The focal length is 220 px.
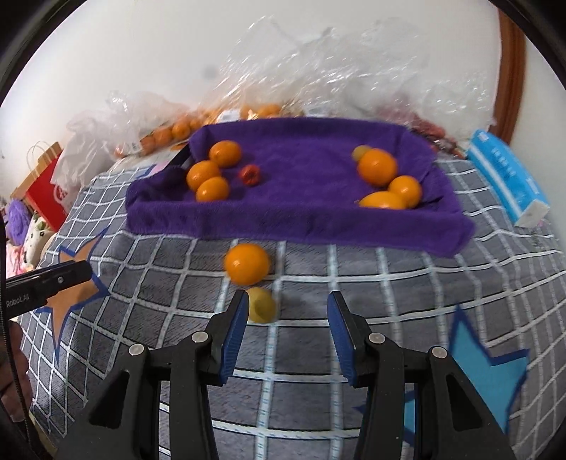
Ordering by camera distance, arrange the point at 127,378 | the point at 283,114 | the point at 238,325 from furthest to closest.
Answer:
the point at 283,114, the point at 238,325, the point at 127,378

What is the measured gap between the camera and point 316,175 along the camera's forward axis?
0.795 ft

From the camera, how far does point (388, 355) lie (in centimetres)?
6.3

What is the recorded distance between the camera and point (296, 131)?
299 millimetres

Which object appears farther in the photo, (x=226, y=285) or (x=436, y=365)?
(x=226, y=285)

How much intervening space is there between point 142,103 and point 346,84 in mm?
351

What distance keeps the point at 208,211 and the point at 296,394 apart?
0.15m

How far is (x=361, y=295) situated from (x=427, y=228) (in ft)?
0.26

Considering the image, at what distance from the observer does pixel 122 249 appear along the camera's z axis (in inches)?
7.57

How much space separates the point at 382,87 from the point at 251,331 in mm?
348

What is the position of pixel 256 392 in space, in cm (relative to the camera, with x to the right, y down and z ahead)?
(-1.9, 9.4, 11.0)

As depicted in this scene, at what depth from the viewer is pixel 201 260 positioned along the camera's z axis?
0.18 m

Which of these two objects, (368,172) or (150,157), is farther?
(150,157)

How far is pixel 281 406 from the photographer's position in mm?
103

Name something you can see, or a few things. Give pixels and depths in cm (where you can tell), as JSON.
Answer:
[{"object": "small red fruit", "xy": [250, 174], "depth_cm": 22.7}, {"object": "blue tissue pack", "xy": [506, 180]}, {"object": "small yellow fruit", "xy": [261, 305], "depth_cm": 13.9}, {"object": "purple cloth", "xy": [301, 212], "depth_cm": 16.6}]

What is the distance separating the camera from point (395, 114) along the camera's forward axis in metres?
0.28

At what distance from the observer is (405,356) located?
0.211 feet

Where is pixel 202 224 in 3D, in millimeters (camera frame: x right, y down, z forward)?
(-76, -14, 185)
